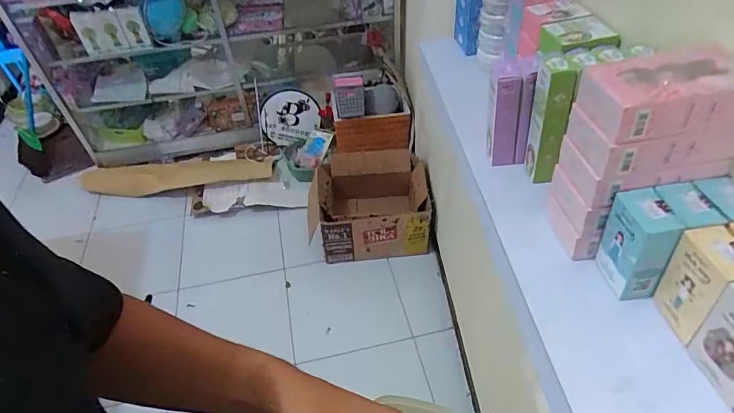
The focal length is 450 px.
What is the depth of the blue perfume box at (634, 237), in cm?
36.7
